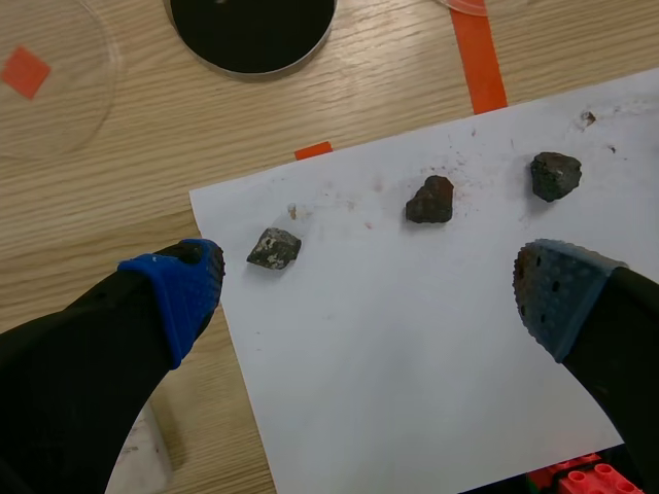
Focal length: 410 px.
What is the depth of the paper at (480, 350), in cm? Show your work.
Actual span: about 20.9 cm
Opposite edges: (423, 130), (513, 474)
Apparent span = sqrt((513 - 423)^2 + (474 - 130)^2) = 356 px
Distance from the camera = focal length * actual span / apparent span = 410 * 20.9 / 356 = 24.1 cm
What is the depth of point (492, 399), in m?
0.235
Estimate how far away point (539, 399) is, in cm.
23.7
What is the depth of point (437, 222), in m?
0.221
